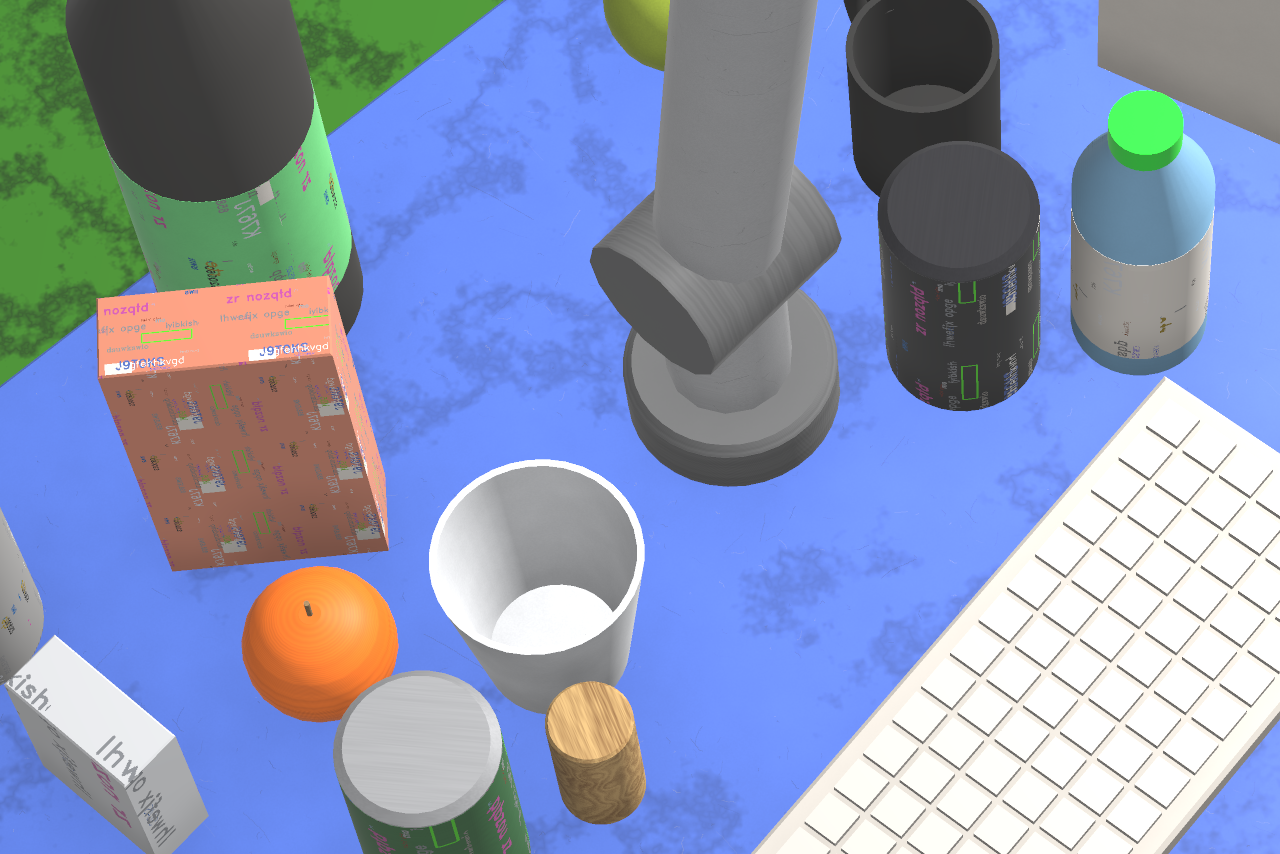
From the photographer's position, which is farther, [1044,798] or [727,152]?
[1044,798]

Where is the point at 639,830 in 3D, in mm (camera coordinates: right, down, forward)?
(0, 165, 1905)

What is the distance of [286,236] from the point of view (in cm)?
192.1

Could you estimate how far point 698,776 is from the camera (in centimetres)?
191.4

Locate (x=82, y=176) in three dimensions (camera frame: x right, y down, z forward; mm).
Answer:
(-378, -170, 3149)

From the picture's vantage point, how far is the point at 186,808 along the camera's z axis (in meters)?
1.899

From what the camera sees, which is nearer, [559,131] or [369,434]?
[369,434]

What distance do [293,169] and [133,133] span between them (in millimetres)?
79

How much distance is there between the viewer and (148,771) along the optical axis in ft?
6.064

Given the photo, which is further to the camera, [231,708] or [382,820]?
[231,708]

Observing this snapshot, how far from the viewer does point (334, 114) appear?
3.156m

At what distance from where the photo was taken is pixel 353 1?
3197mm

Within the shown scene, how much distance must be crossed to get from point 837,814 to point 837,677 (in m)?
0.070

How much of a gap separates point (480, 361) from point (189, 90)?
0.827ft

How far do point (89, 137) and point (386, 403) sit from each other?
1203mm

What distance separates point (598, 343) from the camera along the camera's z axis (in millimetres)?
2010

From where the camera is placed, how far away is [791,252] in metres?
1.859
